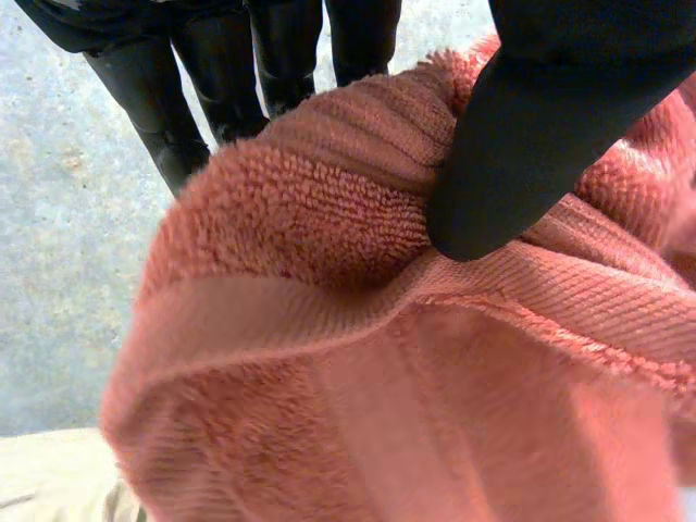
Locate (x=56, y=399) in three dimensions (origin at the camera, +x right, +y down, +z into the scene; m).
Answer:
(-0.403, 0.186, 0.582)

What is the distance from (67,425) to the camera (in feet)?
1.93

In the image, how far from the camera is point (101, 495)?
0.889 feet

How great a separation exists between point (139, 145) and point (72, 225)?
5.62 inches

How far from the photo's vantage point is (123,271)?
1.970ft

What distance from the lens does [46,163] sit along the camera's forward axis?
56.1cm

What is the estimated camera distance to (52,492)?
289 millimetres

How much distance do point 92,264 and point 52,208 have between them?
0.09m

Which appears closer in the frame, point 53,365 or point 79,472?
point 79,472

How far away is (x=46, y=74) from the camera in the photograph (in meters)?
0.55

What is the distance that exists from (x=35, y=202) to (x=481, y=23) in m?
0.78

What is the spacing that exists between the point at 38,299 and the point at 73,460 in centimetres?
32.6

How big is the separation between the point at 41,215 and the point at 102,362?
0.22 m

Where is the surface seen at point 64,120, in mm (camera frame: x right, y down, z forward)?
(-379, -193, 564)

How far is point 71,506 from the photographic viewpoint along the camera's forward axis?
0.27 meters

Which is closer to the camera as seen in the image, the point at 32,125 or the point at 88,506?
the point at 88,506

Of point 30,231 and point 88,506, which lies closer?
point 88,506

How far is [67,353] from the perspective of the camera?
1.914 ft

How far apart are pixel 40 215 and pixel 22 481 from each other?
1.243 ft

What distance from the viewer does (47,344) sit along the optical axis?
1.884ft

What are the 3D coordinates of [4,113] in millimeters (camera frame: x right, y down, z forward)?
(-440, -194, 542)
